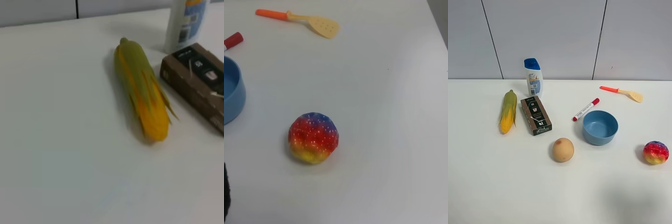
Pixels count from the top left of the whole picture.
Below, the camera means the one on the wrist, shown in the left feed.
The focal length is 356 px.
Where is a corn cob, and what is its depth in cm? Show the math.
Location: (142, 87)
Edge pixels: (127, 95), (158, 82)
Apparent size = √((158 - 127)² + (95 - 82)²) = 34 px
Real size ≈ 5.1 cm
Distance from the camera = focal length × real size / apparent size = 356 × 5.1 / 34 = 53.4 cm
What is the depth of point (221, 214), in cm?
45.9
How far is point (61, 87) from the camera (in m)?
0.590
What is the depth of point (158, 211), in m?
0.461
